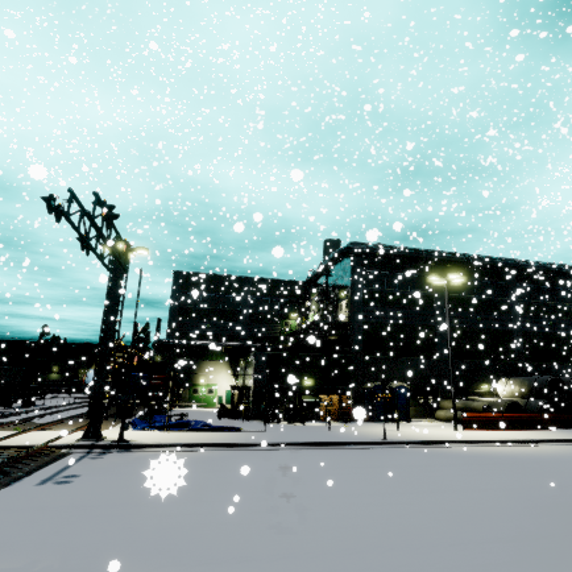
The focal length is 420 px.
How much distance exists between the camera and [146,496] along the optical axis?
11247 mm

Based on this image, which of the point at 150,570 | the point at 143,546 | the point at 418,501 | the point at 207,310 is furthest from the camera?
the point at 207,310

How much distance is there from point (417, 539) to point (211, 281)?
145 feet

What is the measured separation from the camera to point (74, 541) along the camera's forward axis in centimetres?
814

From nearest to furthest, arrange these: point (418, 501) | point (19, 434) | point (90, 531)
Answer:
1. point (90, 531)
2. point (418, 501)
3. point (19, 434)

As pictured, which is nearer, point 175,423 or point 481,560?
point 481,560

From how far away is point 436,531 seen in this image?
8570 millimetres

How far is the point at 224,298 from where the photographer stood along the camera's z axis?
50513 mm

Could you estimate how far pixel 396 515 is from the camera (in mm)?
9631

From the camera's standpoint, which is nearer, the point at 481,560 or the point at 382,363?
the point at 481,560

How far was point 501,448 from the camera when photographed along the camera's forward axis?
801 inches

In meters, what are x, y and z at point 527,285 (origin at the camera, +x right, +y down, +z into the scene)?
(23.94, -0.01, 40.04)

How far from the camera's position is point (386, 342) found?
118ft

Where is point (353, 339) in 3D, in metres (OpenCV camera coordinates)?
(5.83, 4.49, 35.30)

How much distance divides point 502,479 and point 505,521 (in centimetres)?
496

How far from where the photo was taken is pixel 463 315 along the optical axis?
38.0 metres

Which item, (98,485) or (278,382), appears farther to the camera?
(278,382)

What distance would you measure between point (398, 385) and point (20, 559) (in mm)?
29351

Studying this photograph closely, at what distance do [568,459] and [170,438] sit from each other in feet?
57.8

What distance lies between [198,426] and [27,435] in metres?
8.08

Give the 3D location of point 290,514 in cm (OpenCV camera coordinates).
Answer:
(15, 512, 971)

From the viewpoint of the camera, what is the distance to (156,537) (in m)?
8.31

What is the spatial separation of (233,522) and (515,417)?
947 inches
